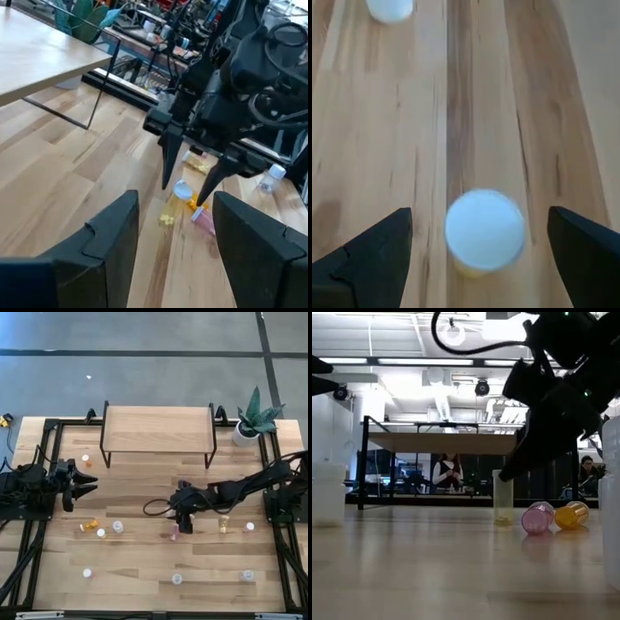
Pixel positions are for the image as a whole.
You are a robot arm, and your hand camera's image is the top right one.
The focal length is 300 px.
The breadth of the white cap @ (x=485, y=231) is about 2.7cm.
